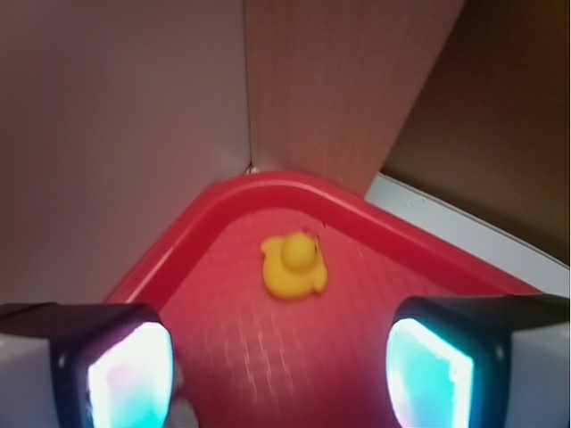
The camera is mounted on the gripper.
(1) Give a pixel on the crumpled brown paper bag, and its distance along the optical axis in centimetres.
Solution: not in view
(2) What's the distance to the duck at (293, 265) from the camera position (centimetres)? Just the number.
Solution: 14.3
